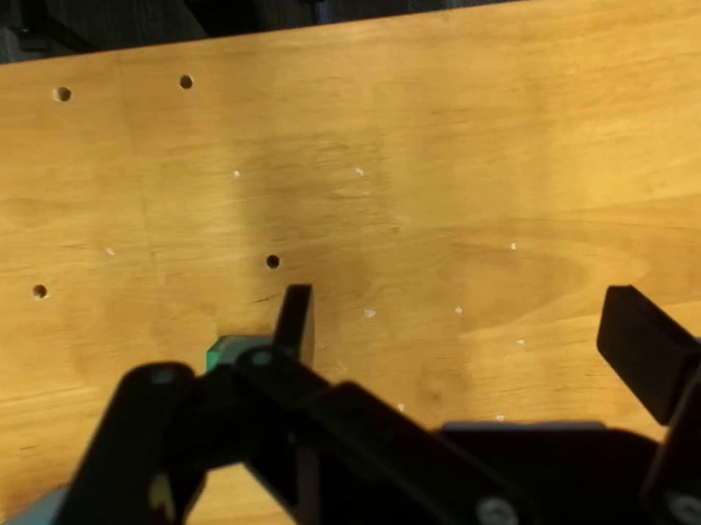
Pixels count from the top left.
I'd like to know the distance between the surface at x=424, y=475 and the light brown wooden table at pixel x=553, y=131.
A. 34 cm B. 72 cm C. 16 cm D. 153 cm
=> A
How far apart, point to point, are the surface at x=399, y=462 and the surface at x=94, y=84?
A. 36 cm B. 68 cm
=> A
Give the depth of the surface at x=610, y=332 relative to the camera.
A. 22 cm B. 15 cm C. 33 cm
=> B
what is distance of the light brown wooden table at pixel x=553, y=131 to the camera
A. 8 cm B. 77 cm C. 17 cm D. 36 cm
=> D
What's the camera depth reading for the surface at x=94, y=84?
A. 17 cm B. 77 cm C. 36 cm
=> C
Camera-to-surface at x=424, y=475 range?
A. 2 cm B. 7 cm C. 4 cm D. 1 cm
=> B
